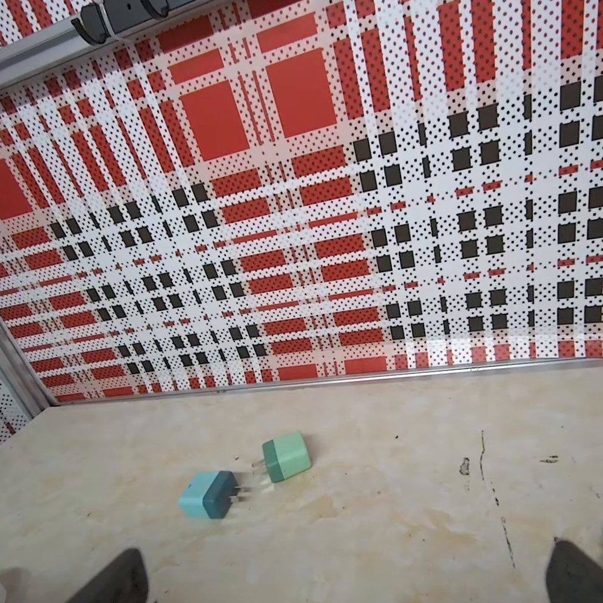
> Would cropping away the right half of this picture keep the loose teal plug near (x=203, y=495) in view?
yes
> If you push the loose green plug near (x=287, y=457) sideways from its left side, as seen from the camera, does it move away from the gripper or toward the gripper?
toward the gripper
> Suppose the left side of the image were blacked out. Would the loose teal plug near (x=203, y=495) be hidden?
yes
